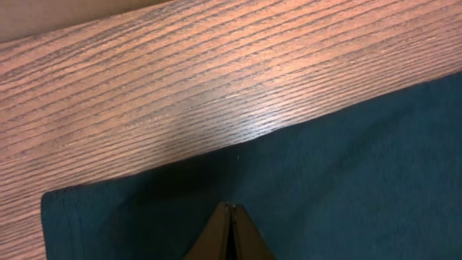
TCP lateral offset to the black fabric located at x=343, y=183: Right 7.6 centimetres
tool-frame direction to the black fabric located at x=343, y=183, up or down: Down
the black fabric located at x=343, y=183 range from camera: 15.7 centimetres
